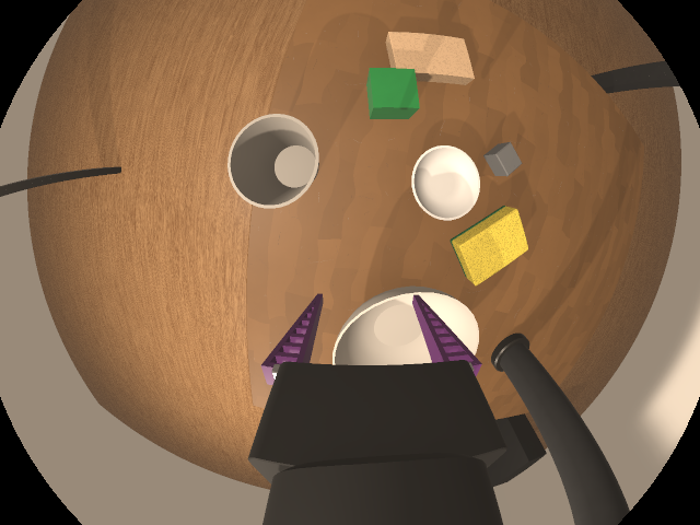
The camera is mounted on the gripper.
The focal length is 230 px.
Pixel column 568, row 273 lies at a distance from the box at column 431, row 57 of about 45.5cm.
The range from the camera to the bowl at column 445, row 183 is 27.5cm.
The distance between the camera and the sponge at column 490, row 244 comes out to 27.0cm.
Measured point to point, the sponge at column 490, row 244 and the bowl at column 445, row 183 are 10.1cm apart.
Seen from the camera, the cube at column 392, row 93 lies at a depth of 19.9cm.
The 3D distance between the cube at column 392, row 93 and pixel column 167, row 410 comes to 300.1cm.
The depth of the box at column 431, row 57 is 19.5cm.
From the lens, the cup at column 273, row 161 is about 26.3cm away.
